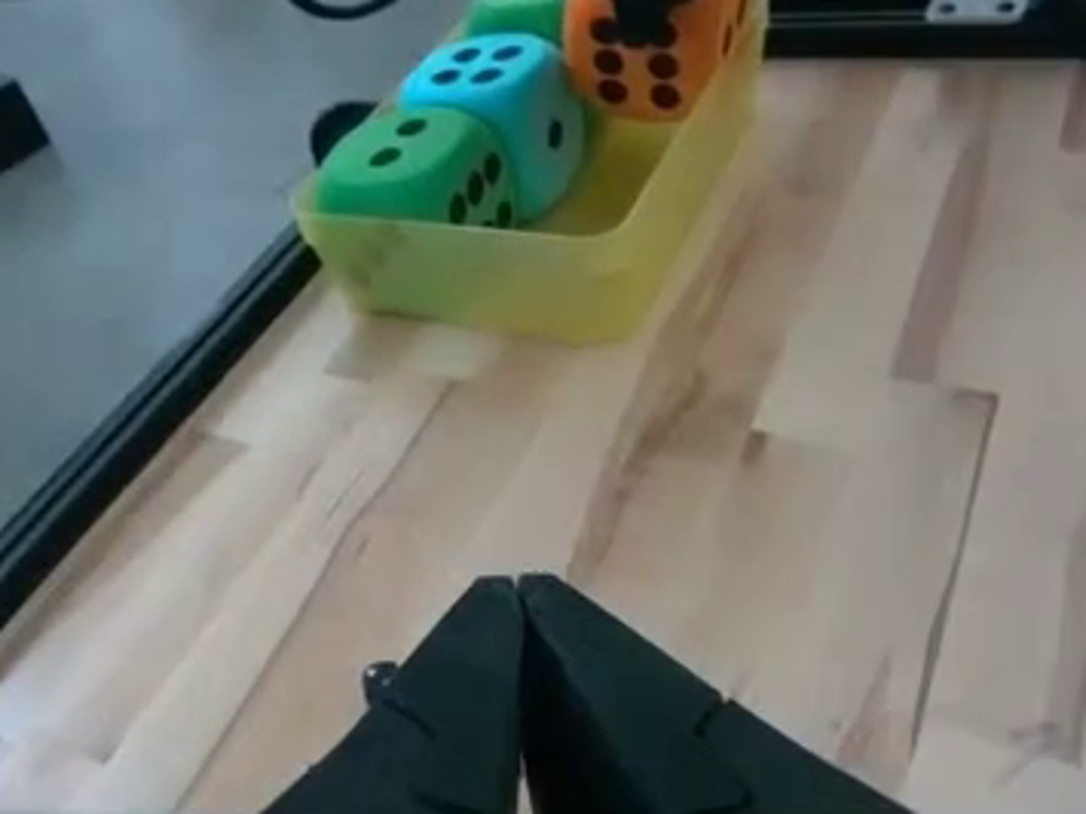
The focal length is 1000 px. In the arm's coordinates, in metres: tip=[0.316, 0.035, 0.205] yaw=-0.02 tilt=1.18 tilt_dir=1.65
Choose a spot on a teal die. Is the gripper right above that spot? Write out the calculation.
Teal die: at (494, 102)
Spot straight below the gripper: below the picture
Error right in the picture ≈ -0.009 m
Error up in the picture ≈ 0.425 m
Picture right, in the arm's axes = (cos(yaw), sin(yaw)) = (cos(-0.02), sin(-0.02)) = (1.000, -0.020)
Picture up, in the arm's axes = (-sin(yaw), cos(yaw)) = (0.020, 1.000)
Move = error right × picture right + error up × picture up = -0.009 × (1.000, -0.020) + 0.425 × (0.020, 1.000) = (0.000, 0.425) m
Target = tip + move = (0.316, 0.035) + (0.000, 0.425) = (0.316, 0.460) m
Distance to move = √(0.000² + 0.425²) = 0.425 m
Lined up (within 0.02 m)? 0.425 ≥ 0.02, so no
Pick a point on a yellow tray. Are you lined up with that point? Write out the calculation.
Yellow tray: at (570, 267)
Spot straight below the gripper: below the picture
Error right in the picture ≈ 0.014 m
Error up in the picture ≈ 0.315 m
Picture right, in the arm's axes = (cos(yaw), sin(yaw)) = (cos(-0.02), sin(-0.02)) = (1.000, -0.020)
Picture up, in the arm's axes = (-sin(yaw), cos(yaw)) = (0.020, 1.000)
Move = error right × picture right + error up × picture up = 0.014 × (1.000, -0.020) + 0.315 × (0.020, 1.000) = (0.020, 0.315) m
Target = tip + move = (0.316, 0.035) + (0.020, 0.315) = (0.336, 0.350) m
Distance to move = √(0.020² + 0.315²) = 0.316 m
Lined up (within 0.02 m)? 0.316 ≥ 0.02, so no
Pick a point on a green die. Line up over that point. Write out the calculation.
Green die: at (420, 169)
Spot straight below the gripper: below the picture
Error right in the picture ≈ -0.047 m
Error up in the picture ≈ 0.366 m
Picture right, in the arm's axes = (cos(yaw), sin(yaw)) = (cos(-0.02), sin(-0.02)) = (1.000, -0.020)
Picture up, in the arm's axes = (-sin(yaw), cos(yaw)) = (0.020, 1.000)
Move = error right × picture right + error up × picture up = -0.047 × (1.000, -0.020) + 0.366 × (0.020, 1.000) = (-0.040, 0.367) m
Target = tip + move = (0.316, 0.035) + (-0.040, 0.367) = (0.276, 0.402) m
Distance to move = √((-0.040)² + 0.367²) = 0.369 m
Lined up to begin with (within 0.02 m)? 0.369 ≥ 0.02, so no
